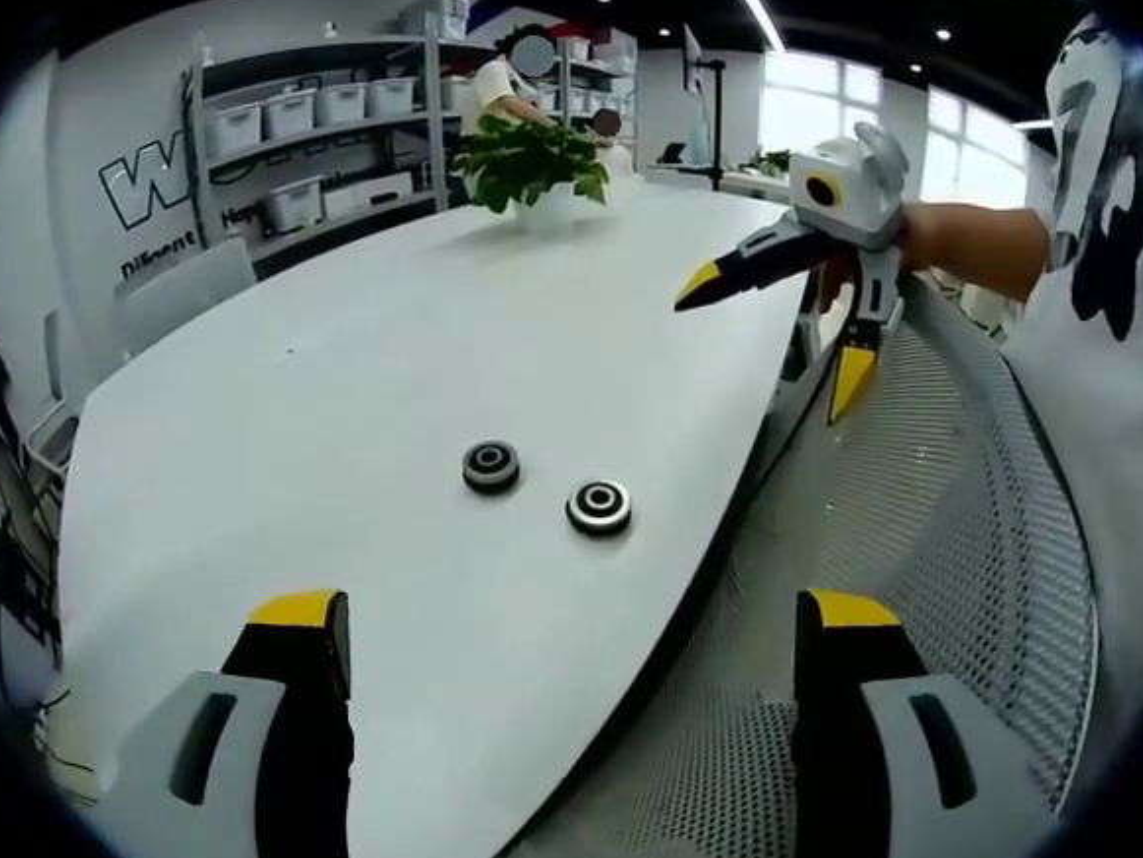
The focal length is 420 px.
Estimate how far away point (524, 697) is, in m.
0.18
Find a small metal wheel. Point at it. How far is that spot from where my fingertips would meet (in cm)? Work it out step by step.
Where the fingertips would meet: at (605, 603), depth ≈ 11.6 cm
Small metal wheel: at (597, 508), depth ≈ 26.8 cm
Ahead = object depth - fingertip depth = 26.8 - 11.6 = 15.2 cm
Right of the fingertips ≈ -0.1 cm
Down from the fingertips ≈ 0.7 cm
Straight-line distance = sqrt(ahead^2 + right^2 + down^2) = sqrt(15.2^2 + (-0.1)^2 + 0.7^2) = 15.2 cm
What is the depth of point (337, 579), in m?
0.23
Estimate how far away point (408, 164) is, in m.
2.28
